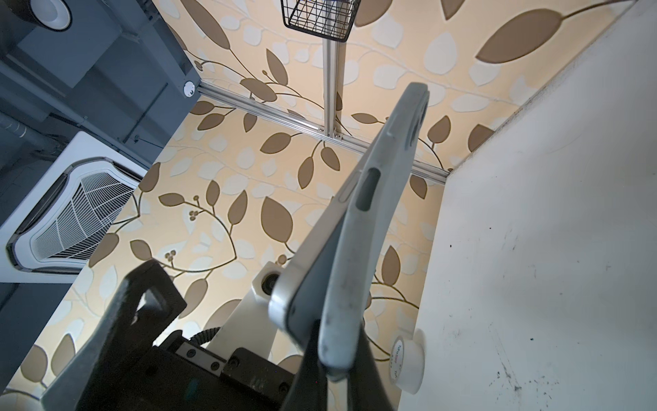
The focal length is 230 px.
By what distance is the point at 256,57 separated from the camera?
2.153 ft

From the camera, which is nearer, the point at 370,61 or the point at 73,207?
the point at 370,61

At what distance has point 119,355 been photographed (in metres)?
0.128

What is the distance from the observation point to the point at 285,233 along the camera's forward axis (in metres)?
0.734

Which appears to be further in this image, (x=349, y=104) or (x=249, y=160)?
(x=249, y=160)

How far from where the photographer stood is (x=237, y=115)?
86.5cm

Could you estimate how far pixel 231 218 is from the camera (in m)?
0.742

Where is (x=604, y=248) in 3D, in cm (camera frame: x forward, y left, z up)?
(22.7, -26.4, -4.5)

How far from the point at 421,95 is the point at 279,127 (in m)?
0.806

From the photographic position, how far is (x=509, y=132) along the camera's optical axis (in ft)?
1.542

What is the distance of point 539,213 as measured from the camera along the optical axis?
323 millimetres

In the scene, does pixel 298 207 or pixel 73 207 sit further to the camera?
pixel 73 207

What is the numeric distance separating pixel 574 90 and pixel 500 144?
15.9cm

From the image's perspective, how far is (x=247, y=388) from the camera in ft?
0.510

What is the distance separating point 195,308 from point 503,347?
2.380 ft

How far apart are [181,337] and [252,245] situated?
1.838 ft

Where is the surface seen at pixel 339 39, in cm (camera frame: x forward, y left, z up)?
(31.8, -0.4, 20.8)

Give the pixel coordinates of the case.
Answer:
(370, 213)
